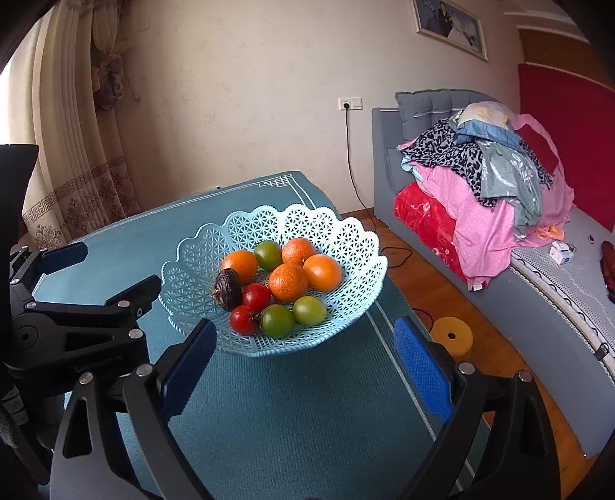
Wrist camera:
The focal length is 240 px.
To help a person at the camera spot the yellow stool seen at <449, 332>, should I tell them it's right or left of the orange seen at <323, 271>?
right
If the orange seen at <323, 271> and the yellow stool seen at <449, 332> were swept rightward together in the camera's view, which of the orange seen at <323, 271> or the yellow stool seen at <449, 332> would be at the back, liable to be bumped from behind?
the orange
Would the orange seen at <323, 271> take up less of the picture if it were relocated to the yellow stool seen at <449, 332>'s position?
yes
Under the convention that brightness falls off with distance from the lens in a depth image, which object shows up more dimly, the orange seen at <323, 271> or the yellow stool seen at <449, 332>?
the yellow stool
